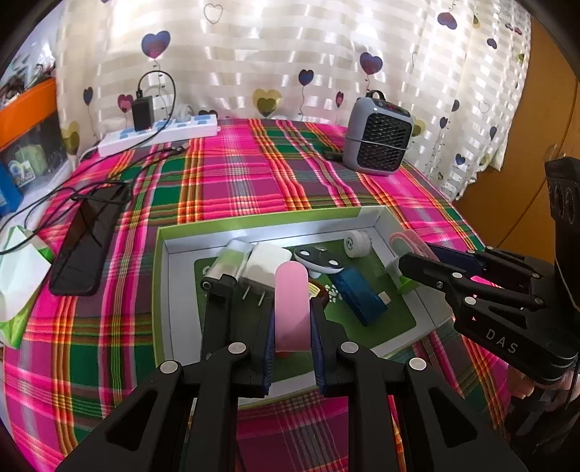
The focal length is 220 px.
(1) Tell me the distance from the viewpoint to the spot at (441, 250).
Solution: 0.144 metres
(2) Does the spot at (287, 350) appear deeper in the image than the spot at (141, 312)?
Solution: No
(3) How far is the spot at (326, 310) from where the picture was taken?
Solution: 0.179 metres
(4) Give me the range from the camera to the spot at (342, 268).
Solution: 0.186 metres
